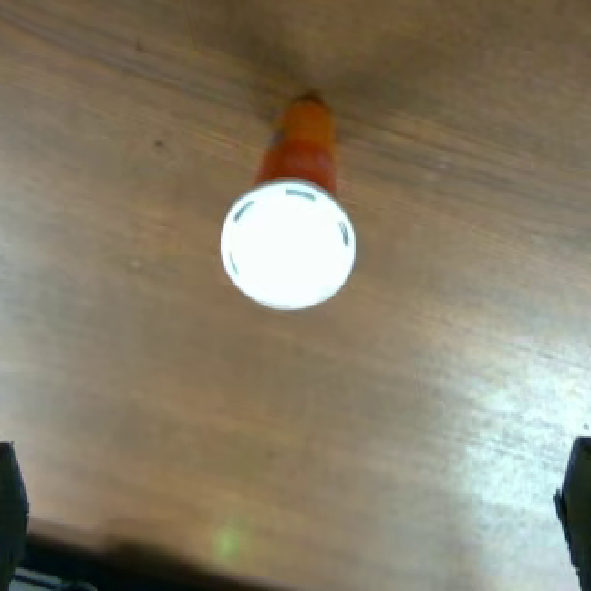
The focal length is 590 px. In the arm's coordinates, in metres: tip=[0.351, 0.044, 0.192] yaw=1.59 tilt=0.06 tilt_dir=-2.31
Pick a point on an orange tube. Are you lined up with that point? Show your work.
Orange tube: at (303, 155)
Going straight down, the gripper lands at: (307, 292)
Offset right in the image ≈ -0.003 m
Offset up in the image ≈ 0.026 m
Image right, in the arm's axes = (cos(yaw), sin(yaw)) = (cos(1.59), sin(1.59)) = (-0.019, 1.000)
Image up, in the arm's axes = (-sin(yaw), cos(yaw)) = (-1.000, -0.019)
Move = offset right × image right + offset up × image up = -0.003 × (-0.019, 1.000) + 0.026 × (-1.000, -0.019) = (-0.026, -0.003) m
New position = tip + move = (0.351, 0.044) + (-0.026, -0.003) = (0.325, 0.041) m
Length of the move = √((-0.026)² + (-0.003)²) = 0.026 m
Lined up (within 0.02 m)? 0.026 ≥ 0.02, so no
